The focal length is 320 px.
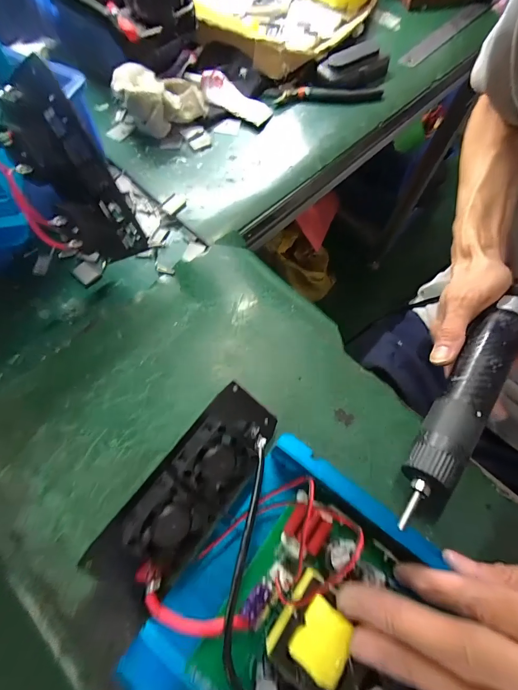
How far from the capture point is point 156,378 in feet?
0.88

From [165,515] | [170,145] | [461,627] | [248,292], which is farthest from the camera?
[170,145]

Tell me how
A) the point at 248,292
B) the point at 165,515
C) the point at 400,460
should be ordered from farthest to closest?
1. the point at 248,292
2. the point at 400,460
3. the point at 165,515

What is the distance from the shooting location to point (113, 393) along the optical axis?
26.1cm

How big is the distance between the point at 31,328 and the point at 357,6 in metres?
0.61

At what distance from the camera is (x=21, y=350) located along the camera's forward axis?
0.891ft

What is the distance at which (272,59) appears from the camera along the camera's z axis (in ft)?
1.28

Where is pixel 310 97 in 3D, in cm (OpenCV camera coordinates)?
(6.6, -31.8, 41.1)

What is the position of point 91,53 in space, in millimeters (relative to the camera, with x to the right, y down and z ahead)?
(-202, -353, 388)

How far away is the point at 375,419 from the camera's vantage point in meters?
0.26

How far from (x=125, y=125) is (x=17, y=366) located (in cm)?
30.2

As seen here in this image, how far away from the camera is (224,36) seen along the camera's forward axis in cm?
39.0

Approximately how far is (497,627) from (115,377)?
0.28m

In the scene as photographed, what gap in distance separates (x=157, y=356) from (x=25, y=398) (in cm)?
10.6

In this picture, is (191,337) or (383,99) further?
(383,99)

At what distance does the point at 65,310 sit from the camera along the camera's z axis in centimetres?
28.8

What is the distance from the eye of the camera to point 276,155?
393mm

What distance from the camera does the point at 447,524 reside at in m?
0.23

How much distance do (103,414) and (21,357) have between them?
0.09 meters

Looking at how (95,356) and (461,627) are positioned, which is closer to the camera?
(461,627)

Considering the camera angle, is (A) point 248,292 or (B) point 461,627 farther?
(A) point 248,292

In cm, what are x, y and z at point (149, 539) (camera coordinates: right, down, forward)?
(-6.1, 10.9, 18.0)

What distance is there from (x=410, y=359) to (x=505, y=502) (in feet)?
0.66
